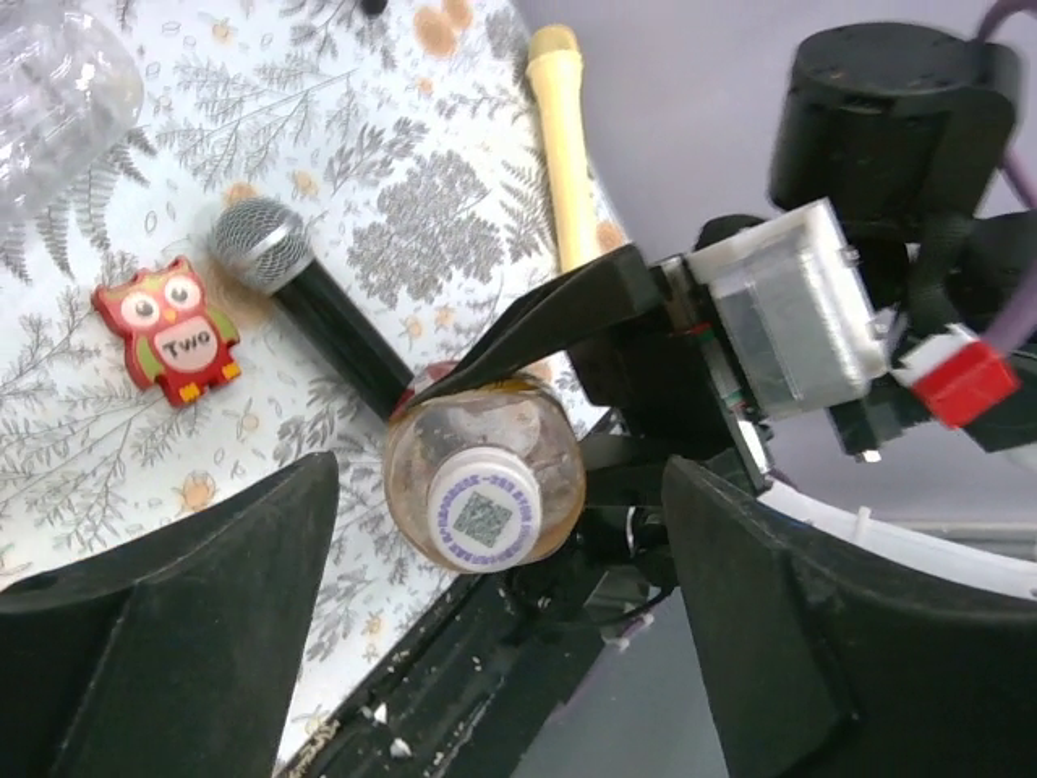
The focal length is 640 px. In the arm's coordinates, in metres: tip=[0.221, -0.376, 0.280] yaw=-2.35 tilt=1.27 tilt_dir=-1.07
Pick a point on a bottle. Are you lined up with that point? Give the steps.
Bottle: at (483, 462)
Going straight down, the gripper lands at: (462, 477)
Offset right in the image ≈ 0.004 m
Offset up in the image ≈ 0.004 m
Image right, in the arm's axes = (cos(yaw), sin(yaw)) = (cos(-2.35), sin(-2.35)) = (-0.703, -0.711)
Image up, in the arm's axes = (-sin(yaw), cos(yaw)) = (0.711, -0.703)
Move = offset right * image right + offset up * image up = 0.004 * (-0.703, -0.711) + 0.004 * (0.711, -0.703) = (0.000, -0.006) m
Goal = tip + move = (0.221, -0.376) + (0.000, -0.006) = (0.221, -0.382) m
Distance to move = sqrt(0.000^2 + (-0.006)^2) = 0.006 m
Lined up (within 0.02 m)? 0.006 < 0.02, so yes
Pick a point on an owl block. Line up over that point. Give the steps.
Owl block: at (179, 339)
Going straight down, the gripper lands at: (462, 477)
Offset right in the image ≈ -0.018 m
Offset up in the image ≈ 0.092 m
Image right, in the arm's axes = (cos(yaw), sin(yaw)) = (cos(-2.35), sin(-2.35)) = (-0.703, -0.711)
Image up, in the arm's axes = (-sin(yaw), cos(yaw)) = (0.711, -0.703)
Move = offset right * image right + offset up * image up = -0.018 * (-0.703, -0.711) + 0.092 * (0.711, -0.703) = (0.078, -0.052) m
Goal = tip + move = (0.221, -0.376) + (0.078, -0.052) = (0.299, -0.428) m
Distance to move = sqrt(0.078^2 + (-0.052)^2) = 0.094 m
Already lined up (within 0.02 m)? 0.094 >= 0.02, so no
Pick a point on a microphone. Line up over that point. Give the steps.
Microphone: at (261, 247)
Going straight down, the gripper lands at: (462, 477)
Offset right in the image ≈ 0.007 m (as if seen from straight overhead; perspective puts the point's pixel left of the landing spot)
Offset up in the image ≈ 0.142 m
Image right, in the arm's axes = (cos(yaw), sin(yaw)) = (cos(-2.35), sin(-2.35)) = (-0.703, -0.711)
Image up, in the arm's axes = (-sin(yaw), cos(yaw)) = (0.711, -0.703)
Move = offset right * image right + offset up * image up = 0.007 * (-0.703, -0.711) + 0.142 * (0.711, -0.703) = (0.096, -0.105) m
Goal = tip + move = (0.221, -0.376) + (0.096, -0.105) = (0.317, -0.481) m
Distance to move = sqrt(0.096^2 + (-0.105)^2) = 0.142 m
Already lined up (within 0.02 m)? 0.142 >= 0.02, so no
